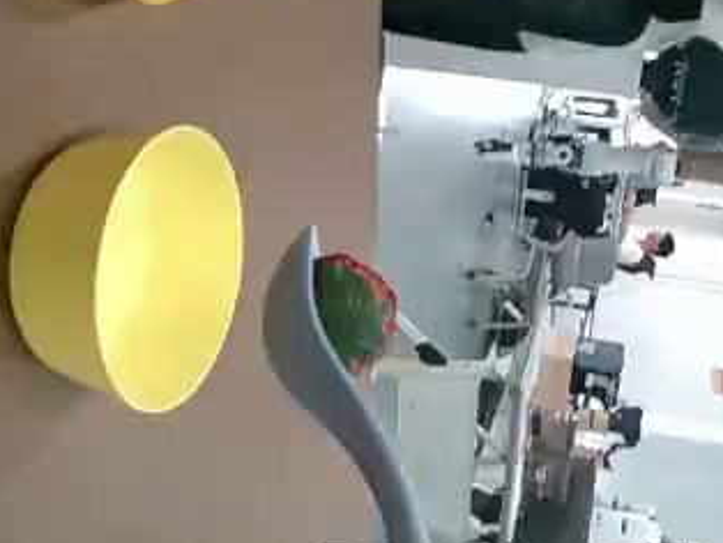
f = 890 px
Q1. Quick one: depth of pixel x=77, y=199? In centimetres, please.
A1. 33.7 centimetres

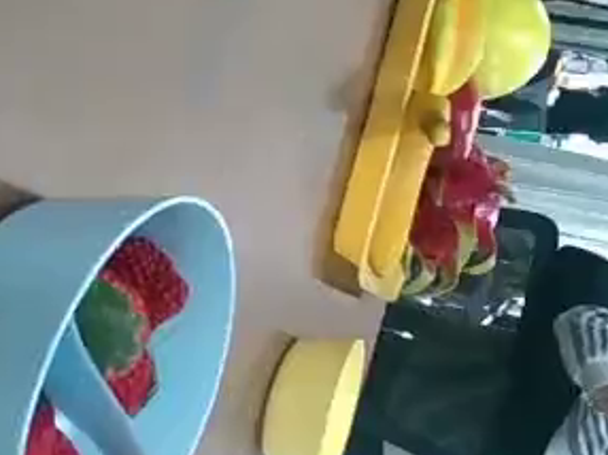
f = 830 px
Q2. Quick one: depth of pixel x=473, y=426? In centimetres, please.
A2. 158.9 centimetres

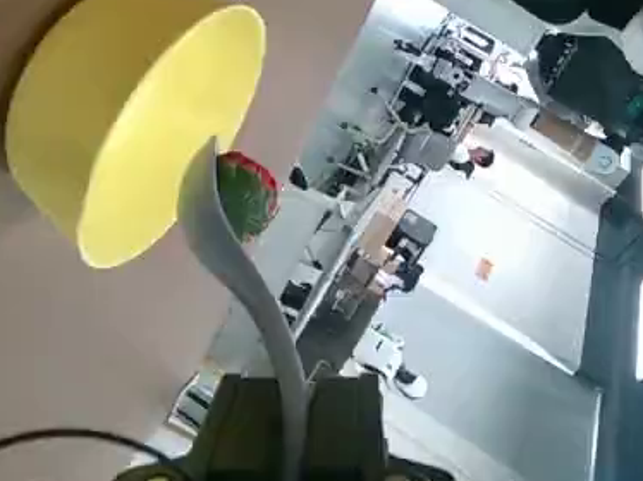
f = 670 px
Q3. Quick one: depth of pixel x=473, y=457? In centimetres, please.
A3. 522.2 centimetres

